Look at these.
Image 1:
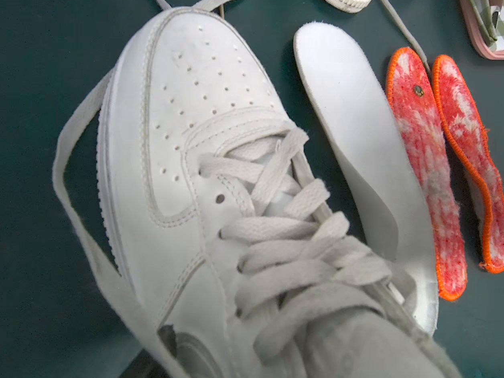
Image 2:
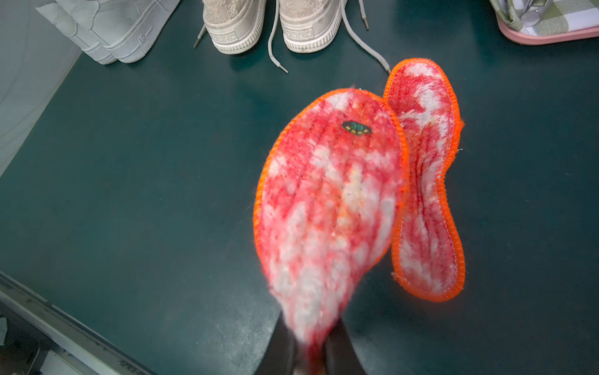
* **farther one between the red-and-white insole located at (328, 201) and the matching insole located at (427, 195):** the matching insole
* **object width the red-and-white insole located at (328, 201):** 2.2 inches
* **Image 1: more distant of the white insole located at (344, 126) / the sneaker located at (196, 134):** the white insole
